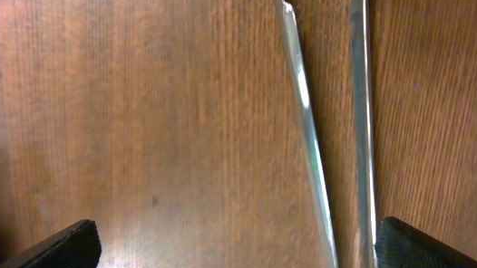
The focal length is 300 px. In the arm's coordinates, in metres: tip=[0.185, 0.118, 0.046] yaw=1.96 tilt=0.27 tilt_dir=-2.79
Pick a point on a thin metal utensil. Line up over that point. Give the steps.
Thin metal utensil: at (285, 11)
Spot straight below the gripper: (237, 173)
Error right in the image ≈ 0.022 m
Error up in the image ≈ 0.081 m
Image right, in the arm's axes = (cos(yaw), sin(yaw)) = (cos(1.96), sin(1.96)) = (-0.379, 0.925)
Image up, in the arm's axes = (-sin(yaw), cos(yaw)) = (-0.925, -0.379)
Move = error right · image right + error up · image up = 0.022 · (-0.379, 0.925) + 0.081 · (-0.925, -0.379) = (-0.083, -0.010) m
Goal = tip + move = (0.185, 0.118) + (-0.083, -0.010) = (0.102, 0.108) m
Distance to move = √((-0.083)² + (-0.010)²) = 0.084 m
Lined up before the move (within 0.02 m)? 0.084 ≥ 0.02, so no
